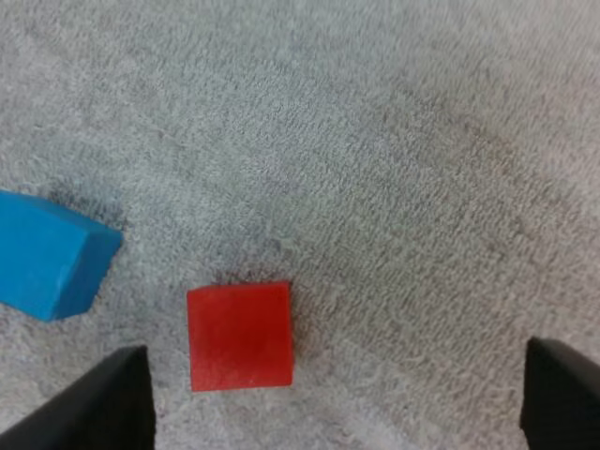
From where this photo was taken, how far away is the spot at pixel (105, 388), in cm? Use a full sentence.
The spot at pixel (105, 388) appears at a camera distance of 8.7 cm.
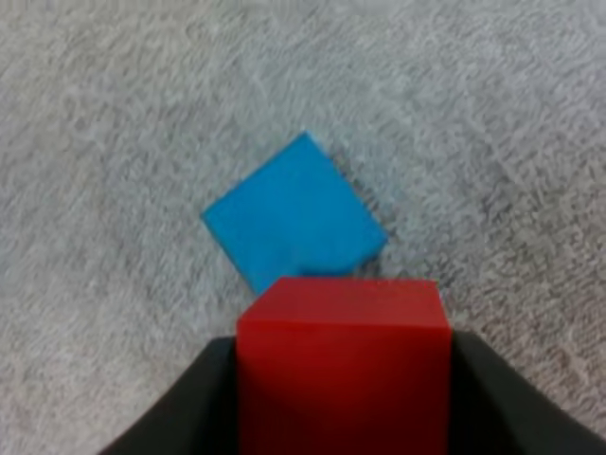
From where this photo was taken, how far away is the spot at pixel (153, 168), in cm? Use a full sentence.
The spot at pixel (153, 168) appears at a camera distance of 21.1 cm.
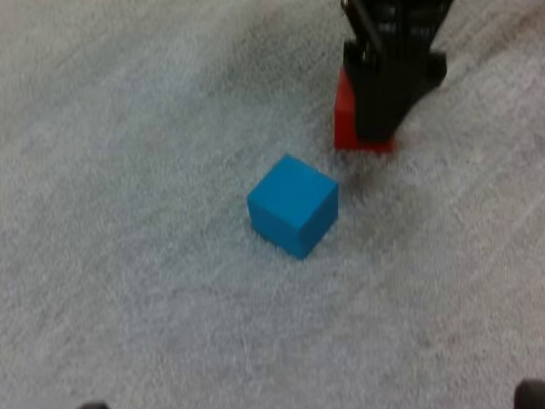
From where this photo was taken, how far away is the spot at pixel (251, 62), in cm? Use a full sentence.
The spot at pixel (251, 62) appears at a camera distance of 45.8 cm.
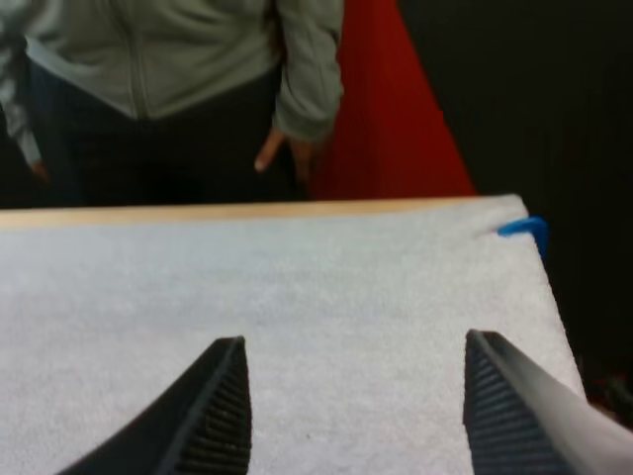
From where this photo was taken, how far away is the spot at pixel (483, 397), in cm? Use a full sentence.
The spot at pixel (483, 397) appears at a camera distance of 11.8 cm.
